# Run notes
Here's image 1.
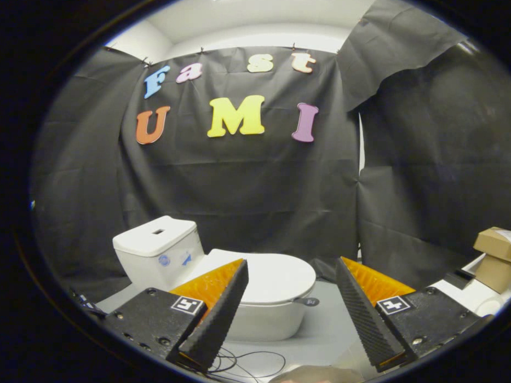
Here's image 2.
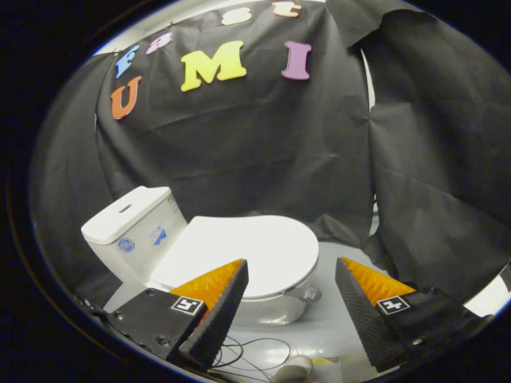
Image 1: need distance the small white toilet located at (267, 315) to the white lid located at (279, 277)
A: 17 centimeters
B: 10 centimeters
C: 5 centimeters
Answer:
A: 17 centimeters
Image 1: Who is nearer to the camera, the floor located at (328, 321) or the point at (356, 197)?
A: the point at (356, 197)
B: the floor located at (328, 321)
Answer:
B: the floor located at (328, 321)
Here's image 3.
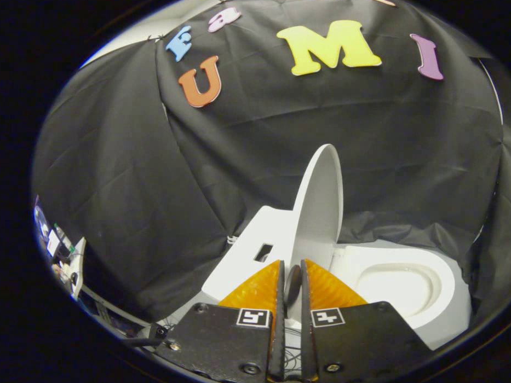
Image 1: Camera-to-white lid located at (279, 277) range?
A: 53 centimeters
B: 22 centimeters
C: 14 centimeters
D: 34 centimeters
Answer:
A: 53 centimeters
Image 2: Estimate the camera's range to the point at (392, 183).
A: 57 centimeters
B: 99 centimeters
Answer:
A: 57 centimeters
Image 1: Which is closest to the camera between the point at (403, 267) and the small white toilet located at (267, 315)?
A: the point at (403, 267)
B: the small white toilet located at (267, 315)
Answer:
B: the small white toilet located at (267, 315)
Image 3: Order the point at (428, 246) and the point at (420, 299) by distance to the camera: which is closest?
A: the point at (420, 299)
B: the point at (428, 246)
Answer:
A: the point at (420, 299)
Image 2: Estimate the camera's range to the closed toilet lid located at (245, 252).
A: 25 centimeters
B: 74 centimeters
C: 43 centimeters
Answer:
C: 43 centimeters
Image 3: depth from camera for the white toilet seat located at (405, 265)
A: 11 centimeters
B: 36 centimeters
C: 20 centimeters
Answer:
B: 36 centimeters
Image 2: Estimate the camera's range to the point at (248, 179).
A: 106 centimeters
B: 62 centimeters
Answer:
A: 106 centimeters
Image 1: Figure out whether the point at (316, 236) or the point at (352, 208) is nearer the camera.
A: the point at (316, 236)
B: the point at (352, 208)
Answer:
B: the point at (352, 208)
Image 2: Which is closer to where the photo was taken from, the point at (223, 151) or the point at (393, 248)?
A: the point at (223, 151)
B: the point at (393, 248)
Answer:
B: the point at (393, 248)
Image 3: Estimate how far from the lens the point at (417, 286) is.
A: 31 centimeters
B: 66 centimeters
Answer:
A: 31 centimeters
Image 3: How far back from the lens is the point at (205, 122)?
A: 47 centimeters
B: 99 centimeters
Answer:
B: 99 centimeters
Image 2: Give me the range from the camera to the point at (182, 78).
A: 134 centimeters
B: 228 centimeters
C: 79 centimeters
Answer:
C: 79 centimeters
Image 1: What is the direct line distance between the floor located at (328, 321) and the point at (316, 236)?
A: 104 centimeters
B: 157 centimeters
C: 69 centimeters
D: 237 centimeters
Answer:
C: 69 centimeters
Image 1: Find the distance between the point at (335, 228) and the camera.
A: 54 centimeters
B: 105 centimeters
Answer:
B: 105 centimeters
